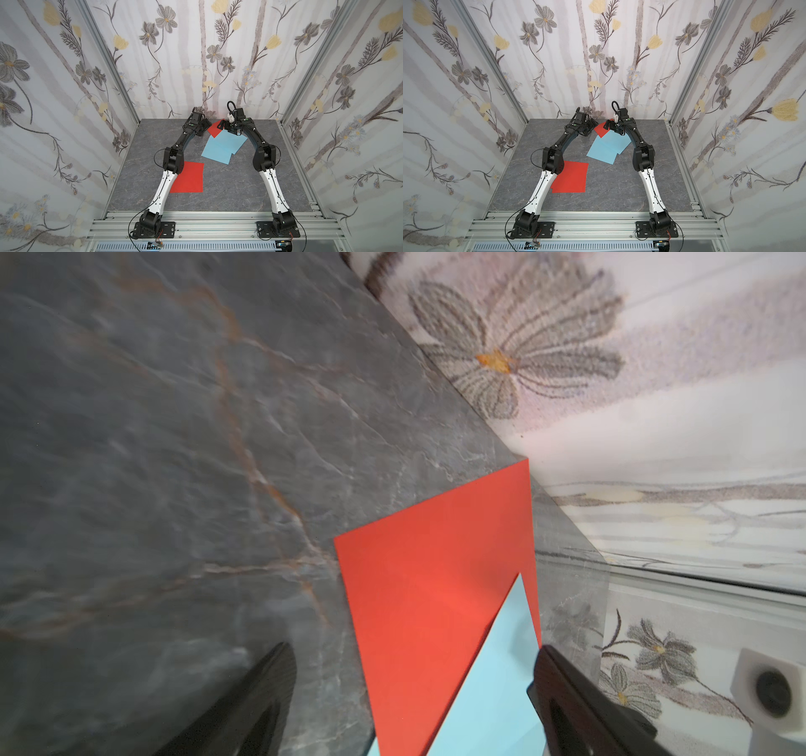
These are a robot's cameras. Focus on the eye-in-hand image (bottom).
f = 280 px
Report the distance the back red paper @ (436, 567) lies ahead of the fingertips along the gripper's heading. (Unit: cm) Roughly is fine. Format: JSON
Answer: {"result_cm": 6}
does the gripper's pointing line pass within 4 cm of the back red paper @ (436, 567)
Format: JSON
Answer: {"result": true}
